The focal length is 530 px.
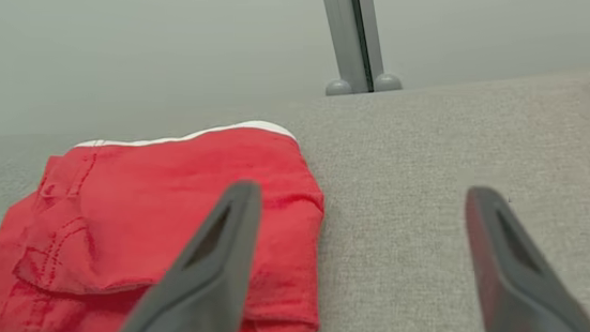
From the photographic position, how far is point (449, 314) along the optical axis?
0.23 metres

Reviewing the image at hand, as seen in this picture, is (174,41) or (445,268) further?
(174,41)

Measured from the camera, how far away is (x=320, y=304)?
10.01 inches

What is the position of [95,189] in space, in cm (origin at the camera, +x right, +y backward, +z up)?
(-10.7, -30.3, -1.2)

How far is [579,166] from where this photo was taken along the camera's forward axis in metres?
0.29

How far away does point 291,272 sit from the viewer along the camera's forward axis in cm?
23.6

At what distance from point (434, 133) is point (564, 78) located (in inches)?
5.36

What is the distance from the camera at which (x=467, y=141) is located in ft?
1.12

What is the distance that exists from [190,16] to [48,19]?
0.22 metres

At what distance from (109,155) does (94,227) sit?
8.1 centimetres

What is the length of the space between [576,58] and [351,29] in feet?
0.99

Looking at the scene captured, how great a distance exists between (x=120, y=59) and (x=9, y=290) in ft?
2.04

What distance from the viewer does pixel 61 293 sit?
243 millimetres

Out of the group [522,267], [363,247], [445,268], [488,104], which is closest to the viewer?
[522,267]

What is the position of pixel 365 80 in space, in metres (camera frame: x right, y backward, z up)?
(0.103, -0.758, 0.124)

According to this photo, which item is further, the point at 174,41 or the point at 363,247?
the point at 174,41

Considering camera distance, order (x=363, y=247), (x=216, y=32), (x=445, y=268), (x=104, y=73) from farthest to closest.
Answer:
(x=104, y=73)
(x=216, y=32)
(x=363, y=247)
(x=445, y=268)

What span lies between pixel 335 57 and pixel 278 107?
298mm

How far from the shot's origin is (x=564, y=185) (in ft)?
0.92

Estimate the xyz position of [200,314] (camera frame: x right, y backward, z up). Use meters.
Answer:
(-0.014, -0.080, -0.022)

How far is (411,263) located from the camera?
0.26 metres

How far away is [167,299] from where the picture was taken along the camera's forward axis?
0.08 m
